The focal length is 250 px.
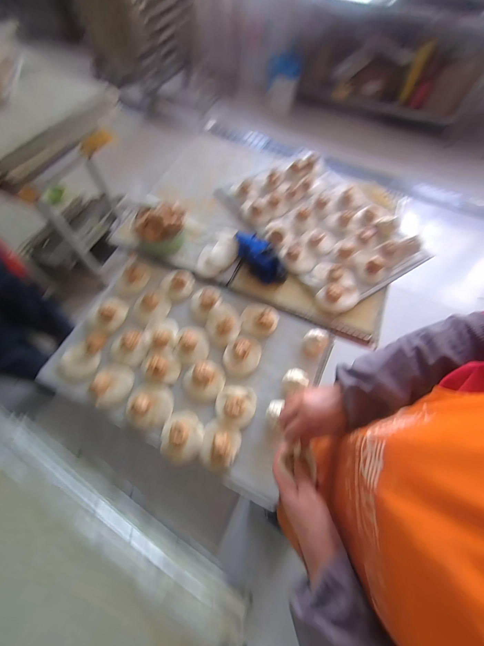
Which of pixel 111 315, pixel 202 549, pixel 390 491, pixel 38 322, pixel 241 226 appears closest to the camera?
pixel 390 491

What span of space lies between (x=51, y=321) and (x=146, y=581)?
1.130 meters

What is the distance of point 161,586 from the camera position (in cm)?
38.5

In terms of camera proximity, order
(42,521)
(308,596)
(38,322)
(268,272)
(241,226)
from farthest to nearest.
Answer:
1. (38,322)
2. (241,226)
3. (268,272)
4. (42,521)
5. (308,596)

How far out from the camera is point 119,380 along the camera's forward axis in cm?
58.6

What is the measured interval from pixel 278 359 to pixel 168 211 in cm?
49.0

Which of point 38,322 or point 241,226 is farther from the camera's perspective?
point 38,322

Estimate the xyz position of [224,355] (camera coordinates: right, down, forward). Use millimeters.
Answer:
(-43, 80, 618)

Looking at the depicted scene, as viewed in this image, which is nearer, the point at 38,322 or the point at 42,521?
the point at 42,521

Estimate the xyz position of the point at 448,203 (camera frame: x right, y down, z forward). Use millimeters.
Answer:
(1669, -969, 2048)

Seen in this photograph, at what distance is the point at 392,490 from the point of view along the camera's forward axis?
23.4cm

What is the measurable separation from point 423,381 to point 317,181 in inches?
31.92

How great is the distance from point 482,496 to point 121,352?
0.634 meters

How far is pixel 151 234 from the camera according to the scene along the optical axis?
2.231 feet

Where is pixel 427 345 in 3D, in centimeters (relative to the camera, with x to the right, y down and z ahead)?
(26.1, 3.2, 35.6)

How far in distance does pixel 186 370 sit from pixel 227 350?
10.9 centimetres

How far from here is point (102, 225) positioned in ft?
4.814

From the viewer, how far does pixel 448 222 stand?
2.121 meters

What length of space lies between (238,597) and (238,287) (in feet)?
2.027

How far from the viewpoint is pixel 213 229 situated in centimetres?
79.3

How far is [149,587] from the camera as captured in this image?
1.244ft

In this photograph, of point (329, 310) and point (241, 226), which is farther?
point (241, 226)

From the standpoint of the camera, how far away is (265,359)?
0.609m
